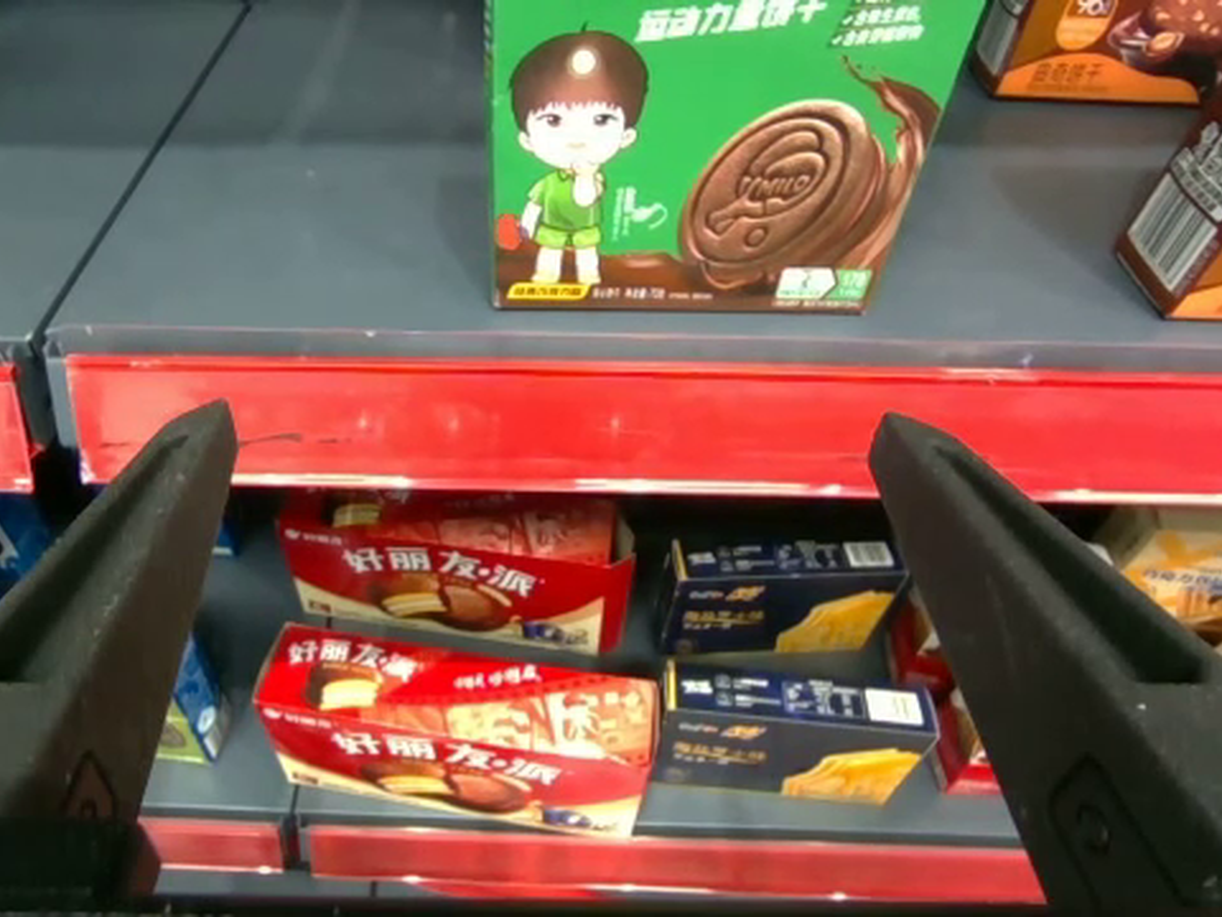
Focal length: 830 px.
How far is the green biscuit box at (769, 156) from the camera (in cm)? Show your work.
Real size ~ 11.0 cm
Edges: (492, 156), (925, 156)
Size in pixels = 925 - 492 = 433 px
Distance = focal length * real size / size in pixels = 830 * 11.0 / 433 = 21.1 cm
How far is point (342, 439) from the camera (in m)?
0.268
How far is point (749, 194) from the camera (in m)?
0.218
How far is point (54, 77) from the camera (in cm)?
38.2
